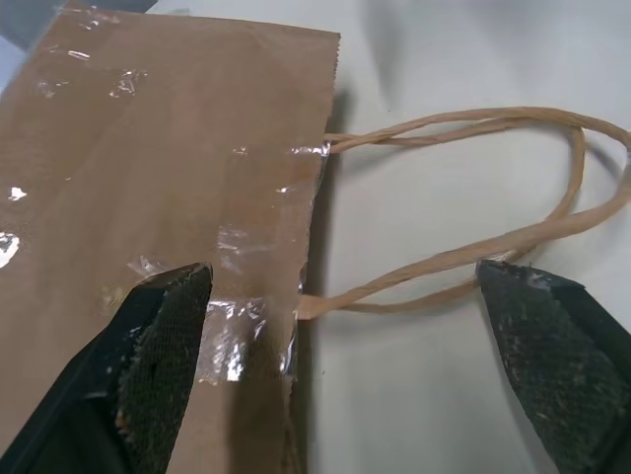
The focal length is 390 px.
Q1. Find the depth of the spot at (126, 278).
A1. Approx. 0.125 m.

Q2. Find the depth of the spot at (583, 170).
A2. Approx. 0.114 m.

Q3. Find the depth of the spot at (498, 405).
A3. Approx. 0.092 m.

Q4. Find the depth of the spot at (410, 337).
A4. Approx. 0.106 m.

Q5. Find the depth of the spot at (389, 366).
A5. Approx. 0.105 m.

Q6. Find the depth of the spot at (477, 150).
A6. Approx. 0.130 m.

